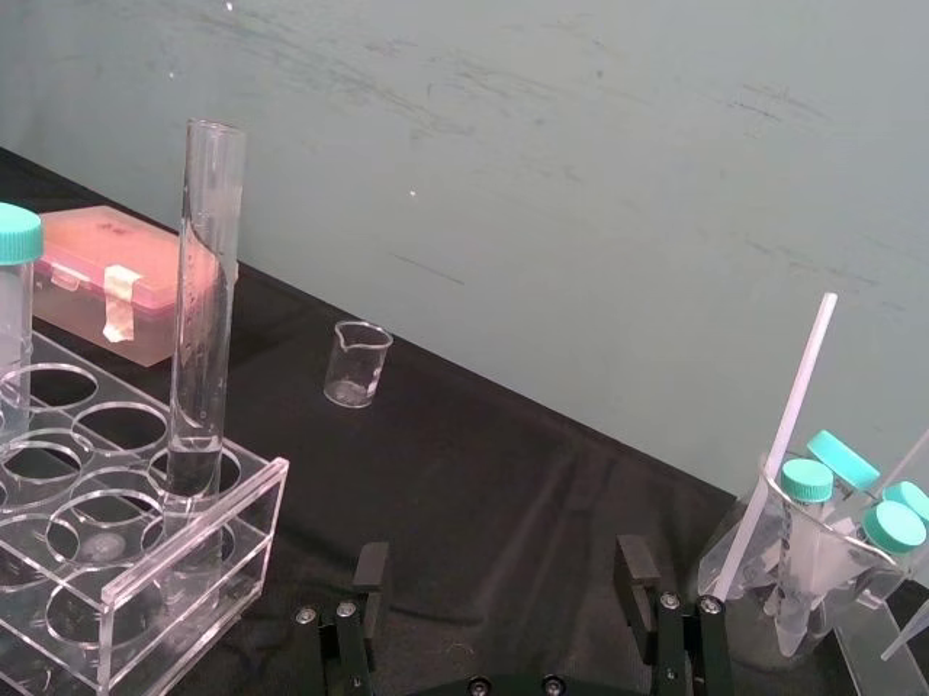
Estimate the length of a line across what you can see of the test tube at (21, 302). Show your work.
Real span ≈ 8.8 cm
Opposite edges: (21, 208), (21, 434)
Span in the image = 434 − 208 = 226 px
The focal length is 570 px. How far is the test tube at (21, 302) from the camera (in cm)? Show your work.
Distance from the camera = focal length × real span ÷ span in the image = 570 × 8.8 ÷ 226 = 22.2 cm
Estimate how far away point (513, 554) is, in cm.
32.1
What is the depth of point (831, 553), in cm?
26.6
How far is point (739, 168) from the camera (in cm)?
61.9
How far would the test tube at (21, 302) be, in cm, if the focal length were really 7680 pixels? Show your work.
Distance from the camera = focal length × real span ÷ span in the image = 7680 × 8.8 ÷ 226 = 299.0 cm
